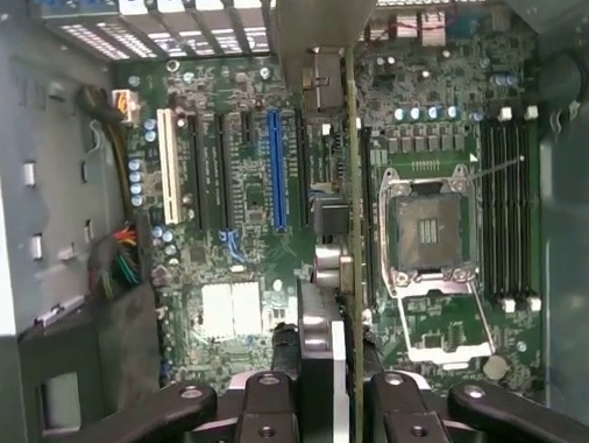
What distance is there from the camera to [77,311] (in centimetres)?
26.6

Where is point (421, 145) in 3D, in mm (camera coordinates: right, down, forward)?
(97, -58, 346)

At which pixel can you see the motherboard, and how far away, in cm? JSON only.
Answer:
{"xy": [243, 304], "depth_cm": 36.2}

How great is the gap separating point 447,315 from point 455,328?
0.013m

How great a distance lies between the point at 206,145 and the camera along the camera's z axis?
352 mm

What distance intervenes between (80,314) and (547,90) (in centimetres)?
35.3

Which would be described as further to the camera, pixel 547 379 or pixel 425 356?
pixel 547 379

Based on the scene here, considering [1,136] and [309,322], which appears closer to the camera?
[309,322]

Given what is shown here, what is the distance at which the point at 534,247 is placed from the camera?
0.360 meters

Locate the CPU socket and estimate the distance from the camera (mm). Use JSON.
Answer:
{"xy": [428, 226], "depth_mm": 358}

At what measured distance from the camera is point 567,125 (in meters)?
0.317

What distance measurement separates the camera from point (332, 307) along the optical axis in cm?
12.9

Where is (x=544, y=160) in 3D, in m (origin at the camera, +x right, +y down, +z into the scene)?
(0.194, -0.047, 0.350)

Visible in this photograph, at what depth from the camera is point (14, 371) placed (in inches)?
8.64

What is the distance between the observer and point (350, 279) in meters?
0.129

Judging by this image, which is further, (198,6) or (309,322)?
(198,6)

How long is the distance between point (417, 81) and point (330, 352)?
0.938ft

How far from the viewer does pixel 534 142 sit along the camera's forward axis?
0.351 m

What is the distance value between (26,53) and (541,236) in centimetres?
37.1
